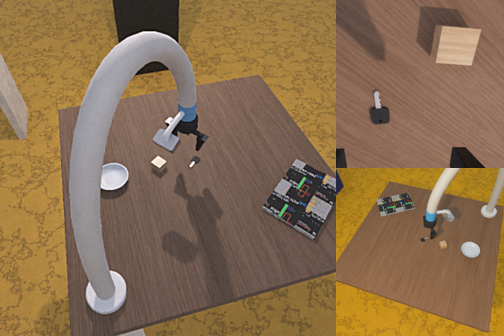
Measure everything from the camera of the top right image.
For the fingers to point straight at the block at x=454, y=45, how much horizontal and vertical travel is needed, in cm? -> 5.0 cm right, then 6.8 cm up.
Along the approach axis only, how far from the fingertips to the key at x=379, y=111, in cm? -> 8.0 cm.
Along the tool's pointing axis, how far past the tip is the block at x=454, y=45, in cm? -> 5.7 cm.
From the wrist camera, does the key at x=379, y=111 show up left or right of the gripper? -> Left.
